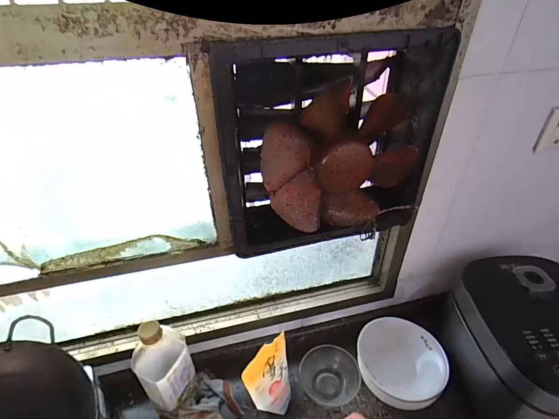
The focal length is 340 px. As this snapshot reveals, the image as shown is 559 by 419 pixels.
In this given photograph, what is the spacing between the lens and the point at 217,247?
570 mm

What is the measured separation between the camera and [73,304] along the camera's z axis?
63.1 centimetres

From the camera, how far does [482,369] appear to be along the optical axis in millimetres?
672

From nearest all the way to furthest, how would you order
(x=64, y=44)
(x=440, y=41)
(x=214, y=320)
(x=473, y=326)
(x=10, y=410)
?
1. (x=64, y=44)
2. (x=440, y=41)
3. (x=10, y=410)
4. (x=473, y=326)
5. (x=214, y=320)

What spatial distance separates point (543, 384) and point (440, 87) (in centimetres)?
48.7

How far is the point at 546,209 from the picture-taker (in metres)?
0.90

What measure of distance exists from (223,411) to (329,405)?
214 mm

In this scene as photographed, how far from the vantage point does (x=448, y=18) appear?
42.6cm

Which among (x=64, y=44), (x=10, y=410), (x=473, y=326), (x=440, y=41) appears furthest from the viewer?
(x=473, y=326)

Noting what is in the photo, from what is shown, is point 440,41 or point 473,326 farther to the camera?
point 473,326

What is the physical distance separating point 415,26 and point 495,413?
2.307 feet

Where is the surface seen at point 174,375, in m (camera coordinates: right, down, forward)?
(-0.183, 0.289, 0.596)

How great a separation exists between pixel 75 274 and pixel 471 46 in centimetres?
100.8

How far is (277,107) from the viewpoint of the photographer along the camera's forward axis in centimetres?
52.4

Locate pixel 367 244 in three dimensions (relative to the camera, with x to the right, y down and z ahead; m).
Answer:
(0.191, 0.076, 0.729)

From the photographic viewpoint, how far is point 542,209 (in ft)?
2.97

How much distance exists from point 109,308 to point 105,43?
0.49 m

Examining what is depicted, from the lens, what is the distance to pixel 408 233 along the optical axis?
66.9 cm

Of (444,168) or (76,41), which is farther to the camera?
(444,168)

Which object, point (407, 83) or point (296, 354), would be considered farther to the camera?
point (296, 354)

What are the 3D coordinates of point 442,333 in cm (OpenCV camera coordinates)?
(37.4, 28.6, 77.2)

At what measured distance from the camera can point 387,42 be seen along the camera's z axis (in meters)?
0.43

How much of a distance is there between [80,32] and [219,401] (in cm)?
63.6
